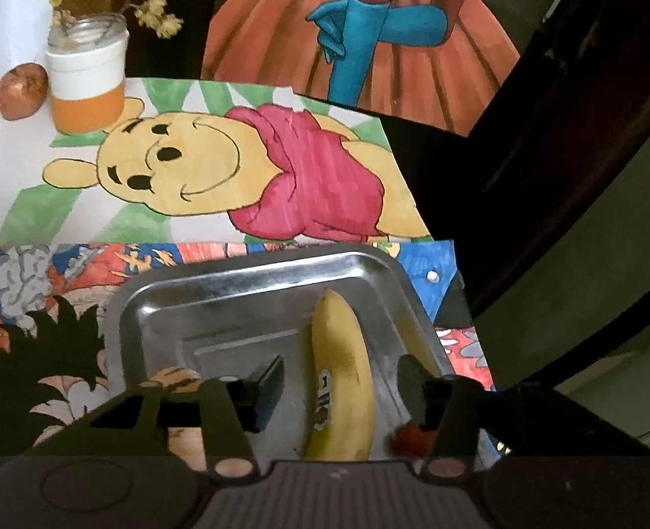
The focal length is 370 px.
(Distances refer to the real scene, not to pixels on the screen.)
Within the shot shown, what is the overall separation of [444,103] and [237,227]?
606 mm

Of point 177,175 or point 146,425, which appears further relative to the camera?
point 177,175

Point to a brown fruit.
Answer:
(23, 91)

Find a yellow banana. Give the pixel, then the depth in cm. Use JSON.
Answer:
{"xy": [343, 371], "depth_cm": 18.6}

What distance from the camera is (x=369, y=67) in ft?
1.96

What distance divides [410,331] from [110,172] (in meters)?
0.27

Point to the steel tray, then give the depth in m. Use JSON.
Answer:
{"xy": [239, 278], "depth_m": 0.228}

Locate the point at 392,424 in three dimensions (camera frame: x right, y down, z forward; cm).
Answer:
(4.0, 9.6, 20.2)

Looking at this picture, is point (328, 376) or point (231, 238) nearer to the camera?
point (328, 376)

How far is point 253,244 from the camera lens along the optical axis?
253mm

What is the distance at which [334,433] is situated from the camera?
0.17 metres

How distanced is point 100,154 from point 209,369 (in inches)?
8.93

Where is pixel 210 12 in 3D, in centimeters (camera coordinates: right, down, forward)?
(-19.2, -41.4, 47.1)

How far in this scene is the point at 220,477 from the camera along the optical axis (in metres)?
0.06

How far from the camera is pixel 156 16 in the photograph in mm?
210

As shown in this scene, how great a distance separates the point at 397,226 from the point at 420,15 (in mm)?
458

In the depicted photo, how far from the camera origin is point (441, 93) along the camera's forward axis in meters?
0.66

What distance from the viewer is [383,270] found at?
0.26 m

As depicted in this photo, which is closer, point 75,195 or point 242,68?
point 75,195

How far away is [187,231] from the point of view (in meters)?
0.26
